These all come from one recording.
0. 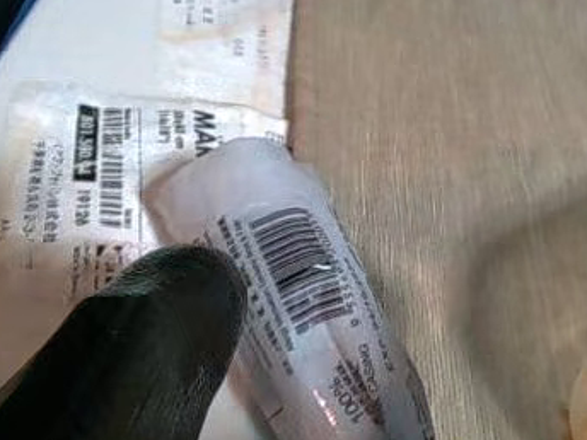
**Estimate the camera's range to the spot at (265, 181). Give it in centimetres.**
As far as I can tell, the spot at (265, 181) is 16.1 cm from the camera.

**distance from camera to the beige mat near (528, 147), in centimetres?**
The beige mat near (528, 147) lies at roughly 24.5 cm from the camera.

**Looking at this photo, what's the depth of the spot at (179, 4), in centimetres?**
The spot at (179, 4) has a depth from the camera of 22.6 cm.

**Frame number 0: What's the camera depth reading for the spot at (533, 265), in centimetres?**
The camera is separated from the spot at (533, 265) by 20.9 cm.

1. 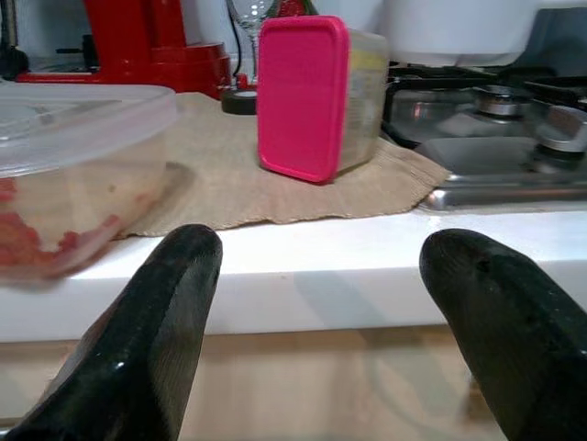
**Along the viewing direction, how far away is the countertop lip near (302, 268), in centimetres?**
The range from the camera to the countertop lip near (302, 268) is 16.2 cm.

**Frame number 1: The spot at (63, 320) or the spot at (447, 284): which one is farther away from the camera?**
Between the spot at (63, 320) and the spot at (447, 284), the one lying at greater depth is the spot at (63, 320).

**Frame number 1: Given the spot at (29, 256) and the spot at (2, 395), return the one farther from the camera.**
Between the spot at (29, 256) and the spot at (2, 395), the one lying at greater depth is the spot at (2, 395).

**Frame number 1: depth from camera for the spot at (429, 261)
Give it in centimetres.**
The range from the camera to the spot at (429, 261) is 9.7 cm.

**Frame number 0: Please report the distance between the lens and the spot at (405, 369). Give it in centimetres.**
The spot at (405, 369) appears at a camera distance of 14.7 cm.

